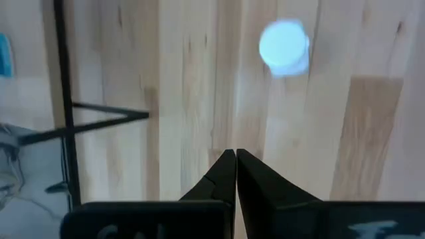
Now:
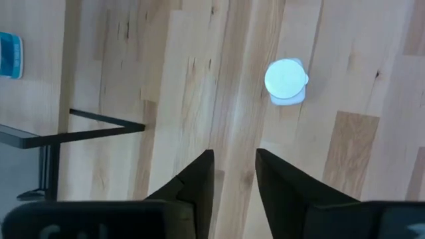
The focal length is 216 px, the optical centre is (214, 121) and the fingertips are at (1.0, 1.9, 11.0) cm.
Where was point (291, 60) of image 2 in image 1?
[287, 21]
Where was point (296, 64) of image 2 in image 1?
[293, 24]
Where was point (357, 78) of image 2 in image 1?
[374, 35]
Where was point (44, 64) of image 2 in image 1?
[31, 60]
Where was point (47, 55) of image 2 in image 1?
[33, 50]
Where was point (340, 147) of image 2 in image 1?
[356, 117]
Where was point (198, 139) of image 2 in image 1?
[202, 123]
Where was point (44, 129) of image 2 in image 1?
[42, 125]
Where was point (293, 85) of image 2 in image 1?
[291, 51]
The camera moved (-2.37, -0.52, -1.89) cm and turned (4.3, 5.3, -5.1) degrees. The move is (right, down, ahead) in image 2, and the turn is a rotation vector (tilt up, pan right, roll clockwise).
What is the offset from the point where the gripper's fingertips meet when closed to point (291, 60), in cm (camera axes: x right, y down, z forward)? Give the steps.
In image 1: (287, 21)
Lens distortion: small
Without the rotation = (287, 21) rotated by (-4.3, -5.3, 5.1) degrees = (271, 48)
Parallax in x = 271 - 291 = -20 px
Pixels from centre = 271 - 214 = 57 px
Depth = (focal length * move right - pixels from centre * move ahead) / parallax = (216 * (-2.37) - 57 * (-1.89)) / (-20) = (-511.92 - (-107.73)) / (-20) = -404.19 / (-20) = 20.2 cm
Right of the camera = (x - centre x) * depth / focal length = (291 - 214) * 20.2 / 216 = 7.2 cm
Down from the camera = (y - centre y) * depth / focal length = (60 - 121) * 20.2 / 216 = -5.7 cm
From the fingertips = (right, down, depth) - fingertips = (7.2, -5.7, 20.2) - (1.0, 1.9, 11.0) = (6.2, -7.6, 9.2) cm
Between the fingers? no
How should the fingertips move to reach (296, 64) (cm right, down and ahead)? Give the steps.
In image 1: (293, 24)
Lens distortion: small
Without the rotation = (293, 24) rotated by (-4.3, -5.3, 5.1) degrees = (276, 51)
Parallax in x = 276 - 296 = -20 px
Pixels from centre = 276 - 214 = 62 px
Depth = (focal length * move right - pixels from centre * move ahead) / parallax = (216 * (-2.37) - 62 * (-1.89)) / (-20) = (-511.92 - (-117.18)) / (-20) = -394.74 / (-20) = 19.7 cm
Right of the camera: about 7.6 cm
Down from the camera: about -5.4 cm
From the fingertips = (right, down, depth) - fingertips = (7.6, -5.4, 19.7) - (1.0, 1.9, 11.0) = (6.6, -7.3, 8.7) cm
Between the fingers? no
